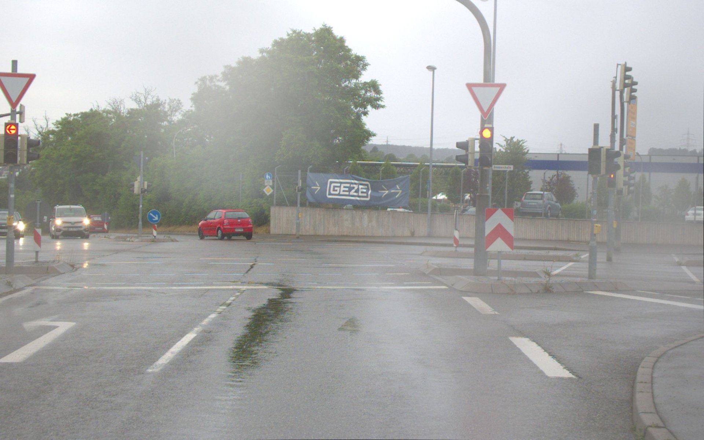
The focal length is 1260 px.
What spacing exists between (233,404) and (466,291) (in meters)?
12.7

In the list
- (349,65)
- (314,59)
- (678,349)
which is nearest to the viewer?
(678,349)

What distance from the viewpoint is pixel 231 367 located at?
11.5 m

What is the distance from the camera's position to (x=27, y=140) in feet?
53.6

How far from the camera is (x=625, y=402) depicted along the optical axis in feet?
32.4

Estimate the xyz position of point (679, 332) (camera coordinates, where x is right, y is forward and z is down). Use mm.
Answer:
(4311, 16430, 1522)

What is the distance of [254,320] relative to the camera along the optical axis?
16101 millimetres

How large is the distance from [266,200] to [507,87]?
152 ft

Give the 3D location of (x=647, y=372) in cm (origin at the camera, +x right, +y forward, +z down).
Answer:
(280, 1181, 147)

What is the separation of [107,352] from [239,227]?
46691 millimetres

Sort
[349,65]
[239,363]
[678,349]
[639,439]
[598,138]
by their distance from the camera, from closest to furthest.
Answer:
[639,439] < [239,363] < [678,349] < [598,138] < [349,65]

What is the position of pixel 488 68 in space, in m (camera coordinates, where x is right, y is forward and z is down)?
(2.40, 21.79, -2.54)

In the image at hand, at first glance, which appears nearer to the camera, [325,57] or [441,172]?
[441,172]

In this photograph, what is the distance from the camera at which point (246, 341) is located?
13.5m

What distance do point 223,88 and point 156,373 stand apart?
68.5m

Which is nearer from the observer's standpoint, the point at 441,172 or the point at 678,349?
the point at 678,349

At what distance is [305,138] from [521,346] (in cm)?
5444

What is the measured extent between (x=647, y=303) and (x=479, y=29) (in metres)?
6.93

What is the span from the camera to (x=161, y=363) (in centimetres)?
1169

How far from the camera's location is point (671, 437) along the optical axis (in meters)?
7.62

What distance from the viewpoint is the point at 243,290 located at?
69.4 ft

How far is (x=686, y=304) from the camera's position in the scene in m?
21.7

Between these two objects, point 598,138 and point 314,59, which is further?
point 314,59
